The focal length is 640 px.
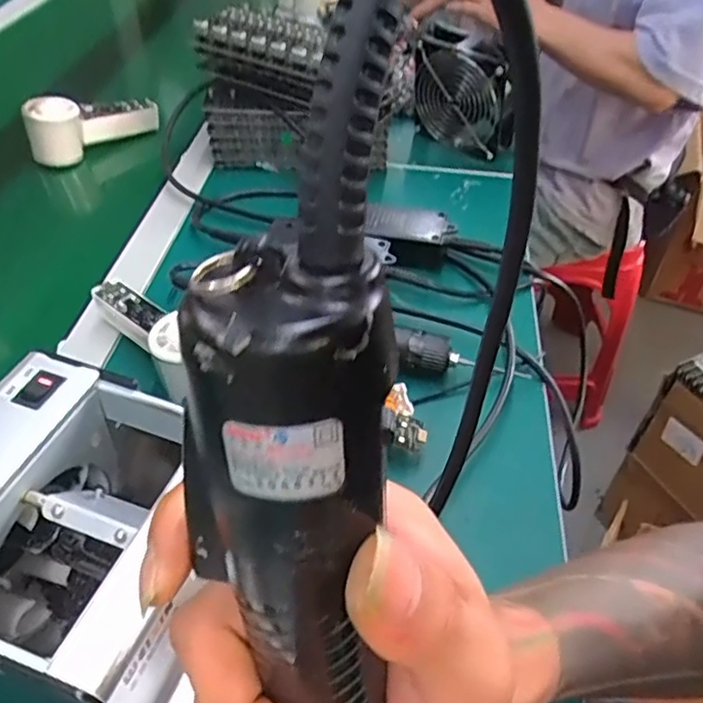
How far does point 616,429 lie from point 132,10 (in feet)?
5.157

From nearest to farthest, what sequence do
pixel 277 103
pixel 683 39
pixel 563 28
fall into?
pixel 277 103 → pixel 683 39 → pixel 563 28

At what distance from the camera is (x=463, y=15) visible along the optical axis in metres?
0.969

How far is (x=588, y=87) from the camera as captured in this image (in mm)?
881

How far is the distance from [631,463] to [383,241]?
0.806 metres

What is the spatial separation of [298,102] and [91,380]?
473mm

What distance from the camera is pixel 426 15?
107.7 centimetres

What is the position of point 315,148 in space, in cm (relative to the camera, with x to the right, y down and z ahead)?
(-4.0, -22.6, 71.3)

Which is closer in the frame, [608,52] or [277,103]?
[277,103]

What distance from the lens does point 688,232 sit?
59.63 inches

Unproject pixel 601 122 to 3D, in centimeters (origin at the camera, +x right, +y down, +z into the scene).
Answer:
(37.1, -33.9, 94.8)

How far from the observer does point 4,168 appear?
73.0cm

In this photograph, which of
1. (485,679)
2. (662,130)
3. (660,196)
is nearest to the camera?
(485,679)

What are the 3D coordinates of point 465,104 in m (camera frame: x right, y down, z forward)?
(0.133, -0.287, 0.743)

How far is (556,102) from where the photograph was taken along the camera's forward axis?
965mm

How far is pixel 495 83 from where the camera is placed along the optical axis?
2.279ft

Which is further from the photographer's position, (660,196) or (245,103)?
(660,196)

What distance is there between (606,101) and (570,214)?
199 millimetres

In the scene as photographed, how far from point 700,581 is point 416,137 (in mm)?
627

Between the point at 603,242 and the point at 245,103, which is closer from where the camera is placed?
the point at 245,103

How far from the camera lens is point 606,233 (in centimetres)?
107.7

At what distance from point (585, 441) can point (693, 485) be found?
0.436 meters

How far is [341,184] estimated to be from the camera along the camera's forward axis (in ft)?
2.428
